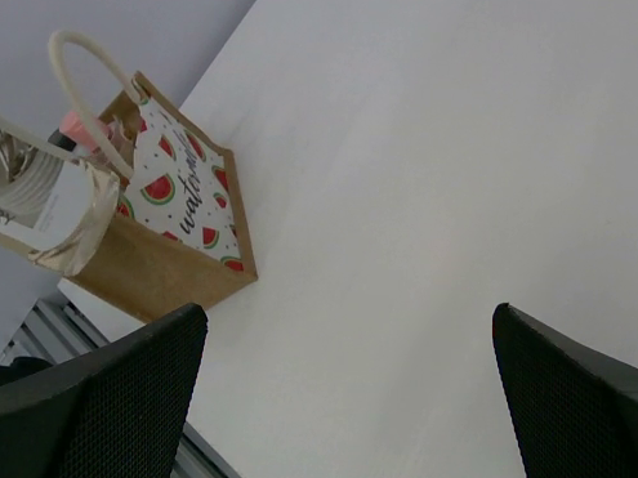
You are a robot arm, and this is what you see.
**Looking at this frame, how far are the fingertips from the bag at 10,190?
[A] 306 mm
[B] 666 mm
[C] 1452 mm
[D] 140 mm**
A

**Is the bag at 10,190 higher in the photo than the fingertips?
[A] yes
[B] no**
A

